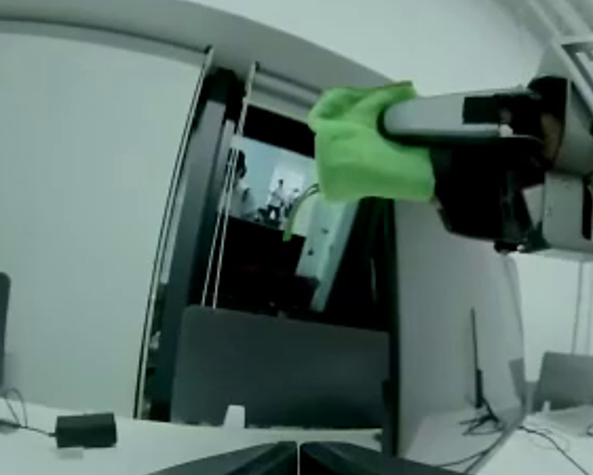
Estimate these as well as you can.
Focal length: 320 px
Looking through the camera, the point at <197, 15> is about 79.3 centimeters away.
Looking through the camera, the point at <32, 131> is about 69.8 centimeters away.
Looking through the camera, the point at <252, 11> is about 81.2 centimeters away.
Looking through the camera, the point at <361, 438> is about 61.4 centimeters away.
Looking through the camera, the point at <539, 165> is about 18.5 centimeters away.
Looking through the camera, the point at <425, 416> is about 24.1 centimeters away.
